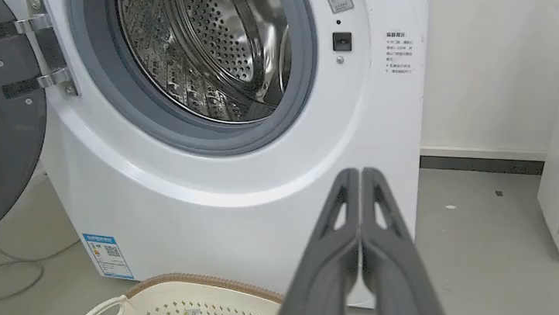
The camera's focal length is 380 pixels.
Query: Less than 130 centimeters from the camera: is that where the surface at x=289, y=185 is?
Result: yes
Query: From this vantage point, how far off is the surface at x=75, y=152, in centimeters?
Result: 66.0 centimeters
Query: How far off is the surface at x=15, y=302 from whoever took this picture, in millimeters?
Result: 855 millimeters
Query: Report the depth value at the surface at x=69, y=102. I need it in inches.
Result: 24.8 inches
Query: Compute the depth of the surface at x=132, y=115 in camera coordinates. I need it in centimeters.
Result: 60.8 centimeters
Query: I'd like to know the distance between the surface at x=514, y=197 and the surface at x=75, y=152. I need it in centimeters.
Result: 92.7 centimeters
